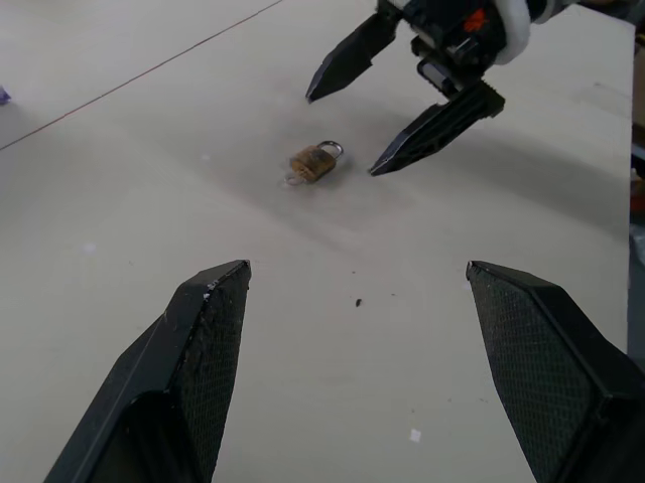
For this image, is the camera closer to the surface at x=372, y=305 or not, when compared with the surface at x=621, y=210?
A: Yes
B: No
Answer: A
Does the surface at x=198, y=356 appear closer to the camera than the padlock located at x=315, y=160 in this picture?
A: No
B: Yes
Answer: B
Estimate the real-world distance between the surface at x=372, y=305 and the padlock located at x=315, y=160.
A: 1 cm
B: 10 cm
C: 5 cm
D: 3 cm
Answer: B
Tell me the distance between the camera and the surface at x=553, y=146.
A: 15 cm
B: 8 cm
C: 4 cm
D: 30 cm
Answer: D
